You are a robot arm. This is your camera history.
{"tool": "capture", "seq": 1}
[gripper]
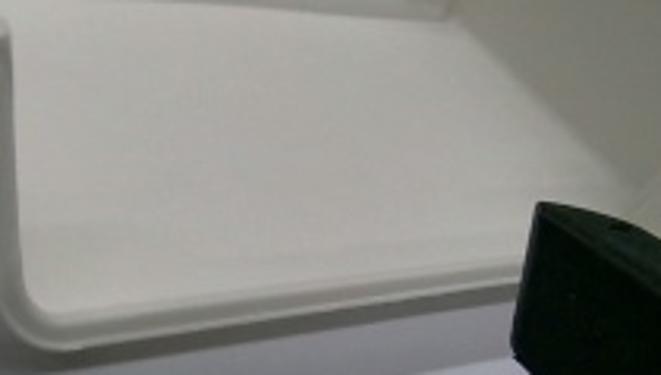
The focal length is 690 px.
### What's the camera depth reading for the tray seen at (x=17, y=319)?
approximately 12.5 cm

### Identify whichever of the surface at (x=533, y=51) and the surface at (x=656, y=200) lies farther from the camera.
the surface at (x=533, y=51)

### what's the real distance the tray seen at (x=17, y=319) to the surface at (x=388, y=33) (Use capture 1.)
approximately 25.7 cm

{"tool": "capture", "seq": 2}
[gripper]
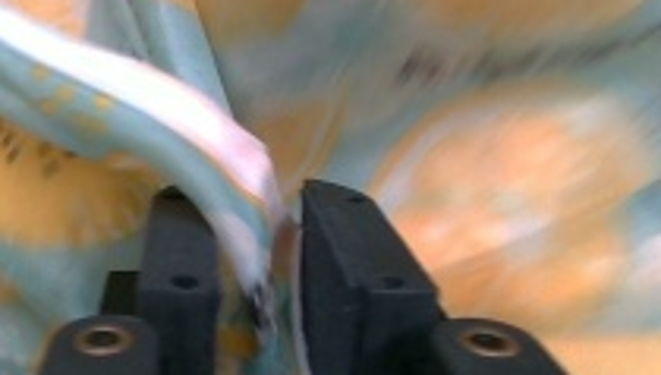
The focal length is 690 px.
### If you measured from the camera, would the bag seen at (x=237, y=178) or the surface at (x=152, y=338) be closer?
the surface at (x=152, y=338)

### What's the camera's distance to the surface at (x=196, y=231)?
approximately 8.6 cm

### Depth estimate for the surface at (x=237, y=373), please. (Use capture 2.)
approximately 9.3 cm

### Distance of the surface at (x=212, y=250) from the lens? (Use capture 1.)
approximately 19.6 cm

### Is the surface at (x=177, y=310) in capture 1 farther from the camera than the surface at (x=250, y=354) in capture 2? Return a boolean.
true

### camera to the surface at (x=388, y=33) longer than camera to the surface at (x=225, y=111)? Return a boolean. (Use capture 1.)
true

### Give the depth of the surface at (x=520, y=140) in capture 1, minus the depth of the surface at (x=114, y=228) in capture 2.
21.3 cm

